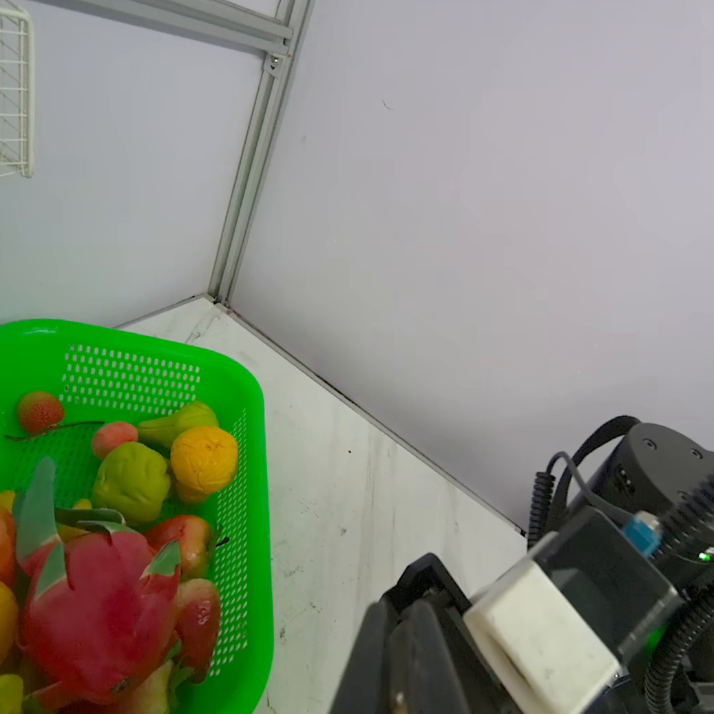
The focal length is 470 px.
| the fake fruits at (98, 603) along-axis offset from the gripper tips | 145 mm. |
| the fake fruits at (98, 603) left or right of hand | Left. |
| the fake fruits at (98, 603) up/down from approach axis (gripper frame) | 175 mm down. |
